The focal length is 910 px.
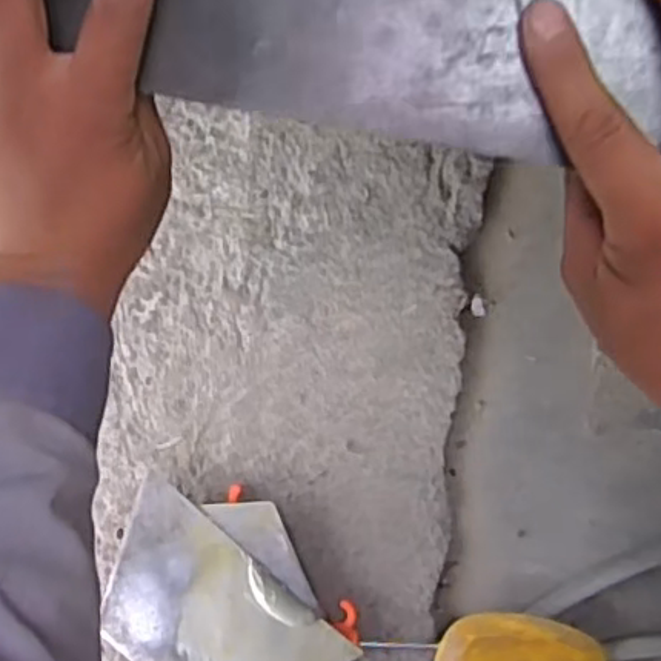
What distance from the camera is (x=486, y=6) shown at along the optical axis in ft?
1.090

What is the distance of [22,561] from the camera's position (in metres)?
0.321

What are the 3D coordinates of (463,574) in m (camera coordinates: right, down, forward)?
(0.089, 0.163, 0.599)

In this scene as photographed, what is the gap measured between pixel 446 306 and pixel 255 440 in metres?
0.153

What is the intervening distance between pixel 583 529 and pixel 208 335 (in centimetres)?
27.6

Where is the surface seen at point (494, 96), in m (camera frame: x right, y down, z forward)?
(0.058, -0.082, 0.337)

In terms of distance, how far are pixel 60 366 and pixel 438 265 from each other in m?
0.301

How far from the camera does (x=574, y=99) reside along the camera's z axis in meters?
0.316

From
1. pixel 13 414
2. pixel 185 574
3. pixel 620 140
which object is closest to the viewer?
pixel 620 140

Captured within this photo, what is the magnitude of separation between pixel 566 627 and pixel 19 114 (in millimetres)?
439

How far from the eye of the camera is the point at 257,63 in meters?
0.351

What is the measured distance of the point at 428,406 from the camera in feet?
1.959

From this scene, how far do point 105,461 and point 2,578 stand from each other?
0.293m

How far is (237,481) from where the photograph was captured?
595 mm

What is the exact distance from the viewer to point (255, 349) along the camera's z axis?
1.980 feet

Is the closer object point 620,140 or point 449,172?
point 620,140

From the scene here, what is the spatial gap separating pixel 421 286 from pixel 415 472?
0.122 meters

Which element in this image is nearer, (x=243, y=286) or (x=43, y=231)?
(x=43, y=231)

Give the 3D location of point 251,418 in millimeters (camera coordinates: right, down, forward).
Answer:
(-53, 59, 601)

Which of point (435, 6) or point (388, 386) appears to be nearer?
point (435, 6)

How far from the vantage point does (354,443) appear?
0.598 meters

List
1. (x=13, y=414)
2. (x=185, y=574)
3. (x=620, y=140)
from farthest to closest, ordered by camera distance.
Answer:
1. (x=185, y=574)
2. (x=13, y=414)
3. (x=620, y=140)

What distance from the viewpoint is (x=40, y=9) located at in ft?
1.114
